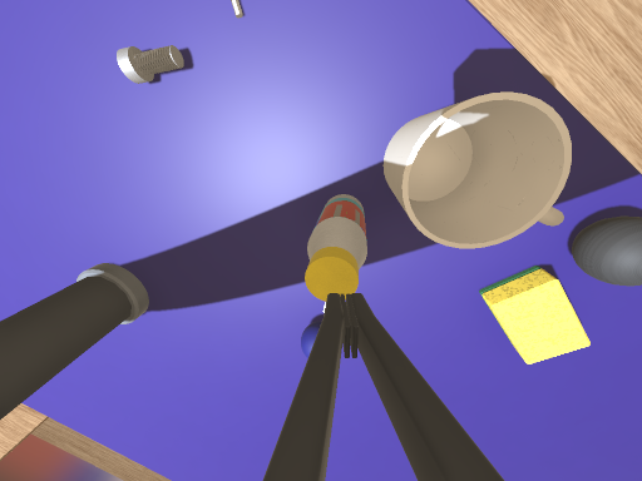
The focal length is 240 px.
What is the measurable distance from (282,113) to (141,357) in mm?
440

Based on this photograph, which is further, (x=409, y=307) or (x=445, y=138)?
(x=409, y=307)

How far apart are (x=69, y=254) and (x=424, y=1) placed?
484 mm

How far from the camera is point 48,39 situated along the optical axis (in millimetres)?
220

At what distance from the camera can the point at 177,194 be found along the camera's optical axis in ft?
0.866

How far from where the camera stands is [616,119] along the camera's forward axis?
876 millimetres

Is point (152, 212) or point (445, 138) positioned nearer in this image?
point (445, 138)

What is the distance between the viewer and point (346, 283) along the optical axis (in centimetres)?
13.2

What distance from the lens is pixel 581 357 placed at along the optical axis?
27.3 cm

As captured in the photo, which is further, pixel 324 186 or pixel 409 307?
pixel 409 307

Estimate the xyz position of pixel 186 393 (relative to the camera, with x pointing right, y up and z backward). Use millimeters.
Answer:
(-234, -267, -413)

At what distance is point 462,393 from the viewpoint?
322mm

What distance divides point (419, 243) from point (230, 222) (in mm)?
207

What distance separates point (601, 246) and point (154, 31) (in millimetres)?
409

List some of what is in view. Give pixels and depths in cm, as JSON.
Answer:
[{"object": "ball", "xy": [611, 251], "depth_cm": 18.2}, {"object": "mug", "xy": [480, 169], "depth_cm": 19.0}, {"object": "bolt", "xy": [148, 62], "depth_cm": 19.8}, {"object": "bottle", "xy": [336, 238], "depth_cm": 14.6}, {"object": "sponge", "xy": [536, 315], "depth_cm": 22.8}]

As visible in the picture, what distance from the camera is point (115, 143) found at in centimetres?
25.0

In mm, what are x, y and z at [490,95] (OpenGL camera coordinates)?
(77, 65, -107)

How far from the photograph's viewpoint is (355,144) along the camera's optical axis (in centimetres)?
21.8
